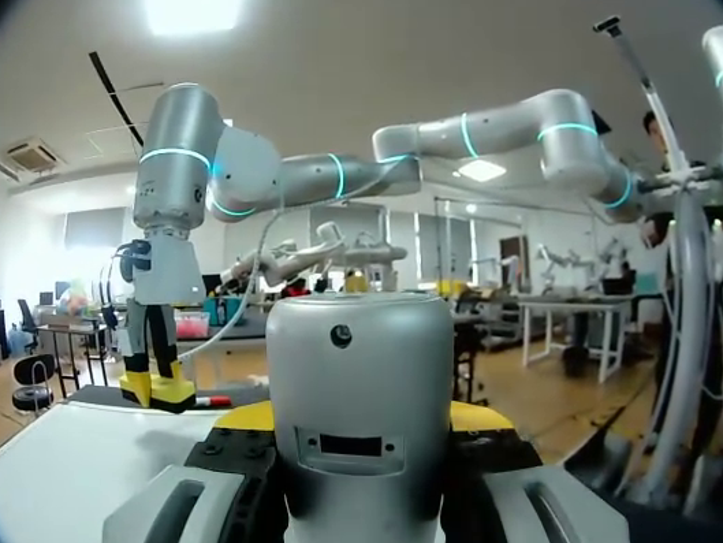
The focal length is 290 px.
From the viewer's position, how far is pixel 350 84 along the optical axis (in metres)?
2.108

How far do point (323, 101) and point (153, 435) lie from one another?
2.752m

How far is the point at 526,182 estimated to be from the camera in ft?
13.322

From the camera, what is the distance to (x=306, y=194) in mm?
517

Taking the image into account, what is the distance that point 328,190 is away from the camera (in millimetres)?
540

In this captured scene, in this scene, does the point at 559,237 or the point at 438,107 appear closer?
the point at 438,107

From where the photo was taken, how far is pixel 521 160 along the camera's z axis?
11.199 ft

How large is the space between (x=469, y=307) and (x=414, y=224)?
2876 mm

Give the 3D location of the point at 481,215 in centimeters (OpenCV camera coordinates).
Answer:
(214.4, -101.5, 480.8)

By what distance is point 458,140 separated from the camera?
51.2cm

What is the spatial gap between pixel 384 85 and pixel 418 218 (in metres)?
3.038

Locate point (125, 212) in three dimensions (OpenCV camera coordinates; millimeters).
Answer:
(-3763, -963, 3399)

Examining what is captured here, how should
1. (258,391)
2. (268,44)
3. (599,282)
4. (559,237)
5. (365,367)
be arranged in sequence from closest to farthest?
1. (365,367)
2. (258,391)
3. (268,44)
4. (599,282)
5. (559,237)

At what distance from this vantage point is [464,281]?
4.825 m

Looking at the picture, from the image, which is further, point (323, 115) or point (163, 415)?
point (323, 115)

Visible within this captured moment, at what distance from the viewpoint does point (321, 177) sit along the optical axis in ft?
1.694

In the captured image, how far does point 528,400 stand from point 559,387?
434mm
